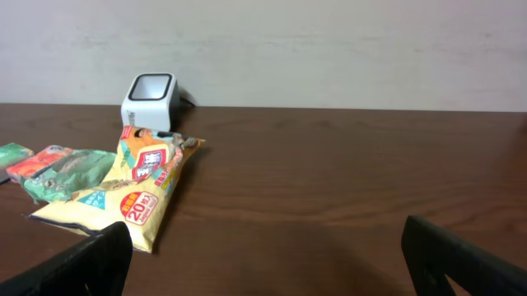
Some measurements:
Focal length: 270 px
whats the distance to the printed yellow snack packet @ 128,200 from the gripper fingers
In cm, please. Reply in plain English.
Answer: The fingertips are 24.2cm from the printed yellow snack packet @ 128,200.
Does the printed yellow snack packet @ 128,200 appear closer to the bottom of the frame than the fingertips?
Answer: No.
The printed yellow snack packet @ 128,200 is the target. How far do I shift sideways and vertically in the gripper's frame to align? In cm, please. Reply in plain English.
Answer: The in-plane displacement from the gripper axis to the printed yellow snack packet @ 128,200 amounts to 14.5cm left and 10.2cm down.
